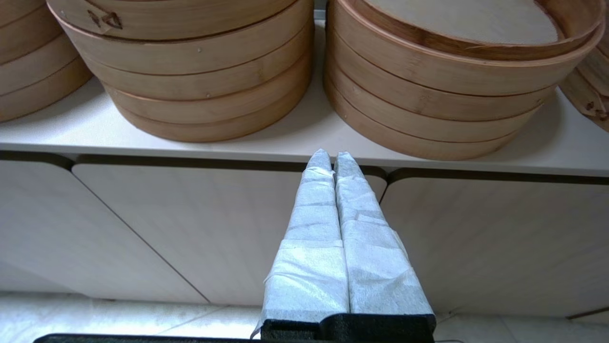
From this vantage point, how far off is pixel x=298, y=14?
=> 12.3 inches.
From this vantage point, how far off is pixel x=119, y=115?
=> 15.5 inches.
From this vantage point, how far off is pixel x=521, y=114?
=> 12.5 inches.
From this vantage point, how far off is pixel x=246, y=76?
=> 12.4 inches.
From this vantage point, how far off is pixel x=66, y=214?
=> 21.3 inches.
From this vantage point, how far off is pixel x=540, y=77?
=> 10.7 inches.
